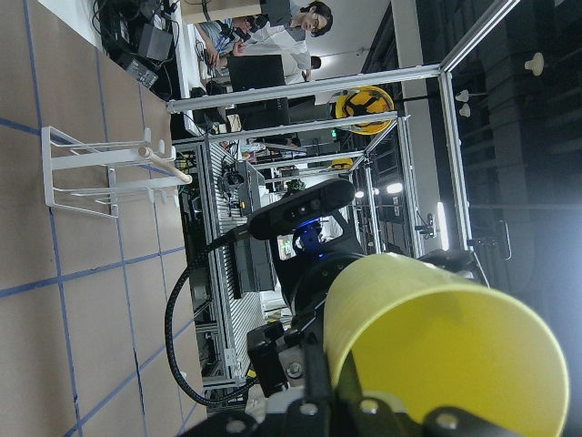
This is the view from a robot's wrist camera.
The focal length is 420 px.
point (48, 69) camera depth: 722 millimetres
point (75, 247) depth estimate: 739 millimetres
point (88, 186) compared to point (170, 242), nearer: point (88, 186)
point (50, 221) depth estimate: 678 millimetres
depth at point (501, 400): 161 millimetres
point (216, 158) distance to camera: 2093 millimetres
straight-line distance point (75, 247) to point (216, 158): 1399 millimetres
